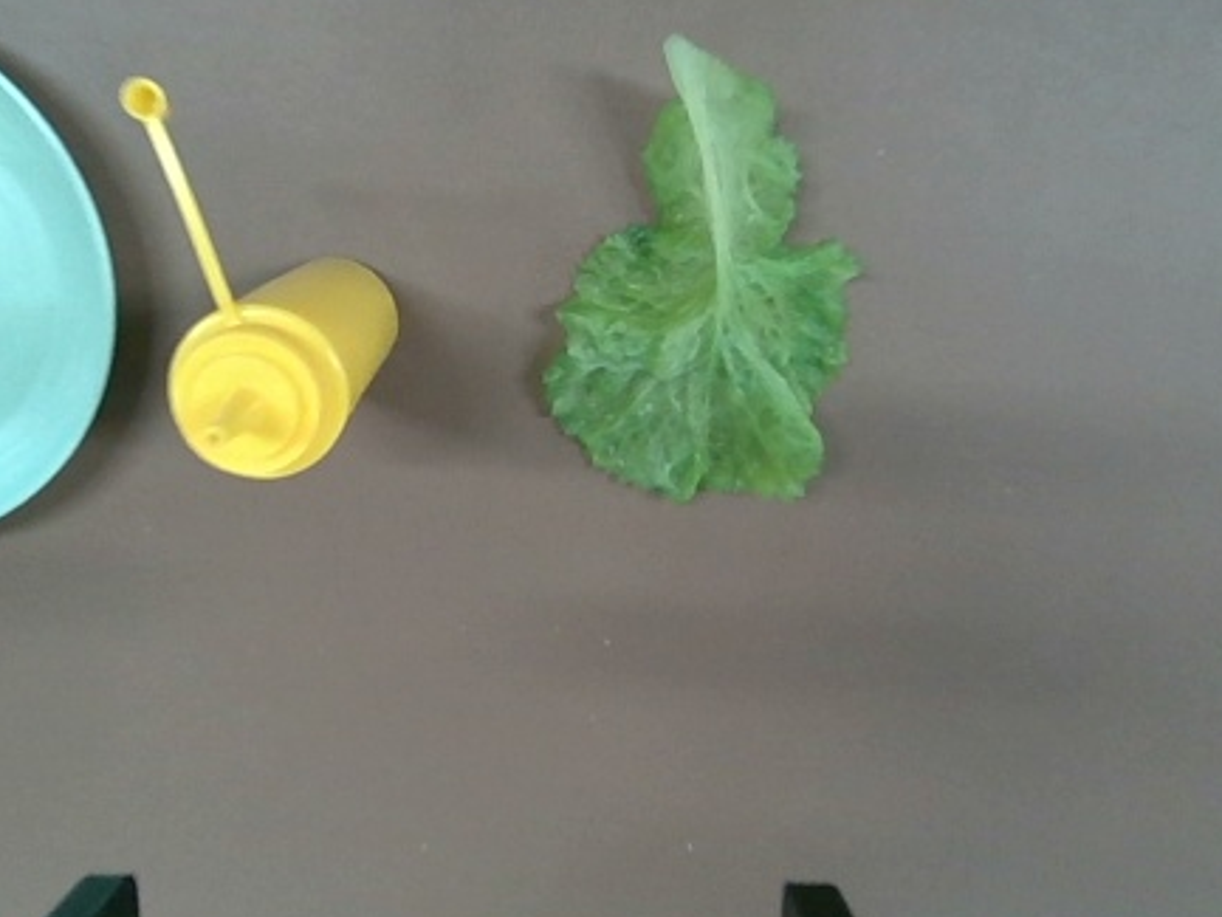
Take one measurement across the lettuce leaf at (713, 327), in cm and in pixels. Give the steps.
True span: about 13.9 cm
Edge pixels: (649, 488), (788, 142)
Span in pixels = sqrt((788 - 649)^2 + (488 - 142)^2) = 373 px
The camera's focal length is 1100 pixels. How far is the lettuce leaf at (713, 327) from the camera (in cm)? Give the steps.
Distance from the camera = focal length * true span / span in pixels = 1100 * 13.9 / 373 = 41.0 cm
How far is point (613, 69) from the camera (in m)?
0.395
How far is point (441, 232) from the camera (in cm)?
41.2
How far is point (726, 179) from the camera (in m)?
0.379
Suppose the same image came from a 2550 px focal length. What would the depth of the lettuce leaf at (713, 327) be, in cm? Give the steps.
Distance from the camera = focal length * true span / span in pixels = 2550 * 13.9 / 373 = 95.0 cm
